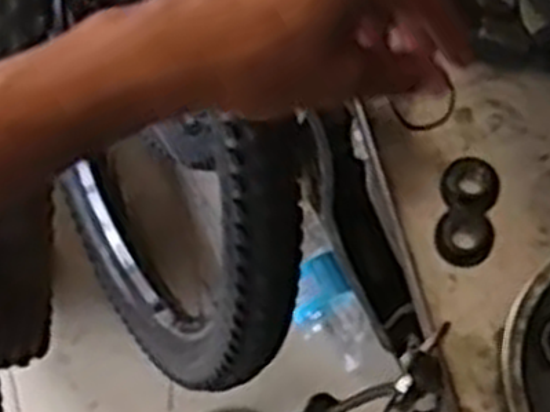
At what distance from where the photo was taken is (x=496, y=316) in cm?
55.8

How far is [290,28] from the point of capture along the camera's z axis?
42.9 cm

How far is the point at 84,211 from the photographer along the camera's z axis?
4.638 ft

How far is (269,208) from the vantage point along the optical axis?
0.909 metres

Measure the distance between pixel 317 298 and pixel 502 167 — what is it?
32.04 inches

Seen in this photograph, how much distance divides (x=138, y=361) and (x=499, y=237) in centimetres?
95.2

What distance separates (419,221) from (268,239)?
1.177ft

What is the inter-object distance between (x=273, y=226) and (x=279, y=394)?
531mm

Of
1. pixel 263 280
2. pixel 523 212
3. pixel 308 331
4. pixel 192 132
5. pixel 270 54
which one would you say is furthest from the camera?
pixel 308 331

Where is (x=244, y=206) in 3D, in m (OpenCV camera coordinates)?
(-0.024, 0.000, 0.906)

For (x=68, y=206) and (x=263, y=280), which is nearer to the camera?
(x=263, y=280)

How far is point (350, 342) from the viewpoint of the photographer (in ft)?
4.545

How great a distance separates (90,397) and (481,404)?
98.0 centimetres

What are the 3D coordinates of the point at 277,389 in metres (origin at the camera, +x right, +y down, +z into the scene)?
(0.005, 0.231, 1.402)

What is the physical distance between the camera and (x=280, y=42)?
1.410 feet

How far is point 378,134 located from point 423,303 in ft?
0.316

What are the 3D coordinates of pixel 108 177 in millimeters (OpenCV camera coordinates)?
(-197, -35, 1351)

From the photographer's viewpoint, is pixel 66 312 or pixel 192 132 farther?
pixel 66 312

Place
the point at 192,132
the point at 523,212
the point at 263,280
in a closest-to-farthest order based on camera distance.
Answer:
the point at 523,212, the point at 263,280, the point at 192,132

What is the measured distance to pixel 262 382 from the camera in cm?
140.4

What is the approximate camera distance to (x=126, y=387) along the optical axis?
1.444 meters

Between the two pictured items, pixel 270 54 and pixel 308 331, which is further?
pixel 308 331

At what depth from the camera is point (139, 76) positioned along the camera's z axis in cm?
42.6
